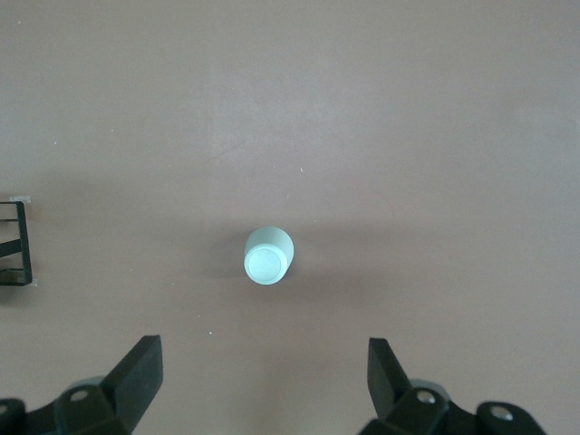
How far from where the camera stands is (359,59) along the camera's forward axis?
50.2 centimetres

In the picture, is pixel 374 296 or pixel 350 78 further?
pixel 374 296

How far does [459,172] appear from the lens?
1.727 feet

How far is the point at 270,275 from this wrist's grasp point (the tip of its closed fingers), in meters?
0.306

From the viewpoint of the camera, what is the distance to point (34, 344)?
1.873 feet

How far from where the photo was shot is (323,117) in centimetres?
51.4

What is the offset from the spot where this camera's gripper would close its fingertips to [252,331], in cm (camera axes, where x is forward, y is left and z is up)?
(40.4, 5.4, -12.2)

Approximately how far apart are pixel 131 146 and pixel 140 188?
63 millimetres

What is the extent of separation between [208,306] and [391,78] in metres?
0.445

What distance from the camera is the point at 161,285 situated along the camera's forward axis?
0.556 metres

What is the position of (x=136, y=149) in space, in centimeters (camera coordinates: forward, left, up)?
(52.2, 23.3, 10.5)

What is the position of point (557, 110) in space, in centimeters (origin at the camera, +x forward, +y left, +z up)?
(51.2, -39.1, 16.1)

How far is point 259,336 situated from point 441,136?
42.1 centimetres

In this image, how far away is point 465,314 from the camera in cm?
56.2

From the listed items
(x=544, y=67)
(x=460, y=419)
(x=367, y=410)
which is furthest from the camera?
(x=367, y=410)

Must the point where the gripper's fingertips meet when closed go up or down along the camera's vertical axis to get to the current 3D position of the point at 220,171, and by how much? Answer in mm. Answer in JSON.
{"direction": "up", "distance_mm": 131}

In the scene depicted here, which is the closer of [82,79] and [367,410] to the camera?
[82,79]

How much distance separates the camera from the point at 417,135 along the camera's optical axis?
0.518 meters

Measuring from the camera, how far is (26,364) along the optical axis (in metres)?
0.576

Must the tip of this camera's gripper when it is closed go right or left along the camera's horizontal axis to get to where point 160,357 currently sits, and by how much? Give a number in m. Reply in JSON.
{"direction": "left", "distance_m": 0.048}

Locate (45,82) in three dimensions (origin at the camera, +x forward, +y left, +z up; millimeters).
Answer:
(507, 360, 199)

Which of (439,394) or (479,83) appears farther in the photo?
(479,83)

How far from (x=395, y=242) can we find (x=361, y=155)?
14.5 cm

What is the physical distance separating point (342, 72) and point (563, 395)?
0.640 meters

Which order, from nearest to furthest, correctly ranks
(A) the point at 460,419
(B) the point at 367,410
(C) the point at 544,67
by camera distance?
1. (A) the point at 460,419
2. (C) the point at 544,67
3. (B) the point at 367,410

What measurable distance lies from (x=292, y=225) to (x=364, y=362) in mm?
260

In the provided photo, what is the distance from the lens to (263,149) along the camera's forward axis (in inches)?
20.56
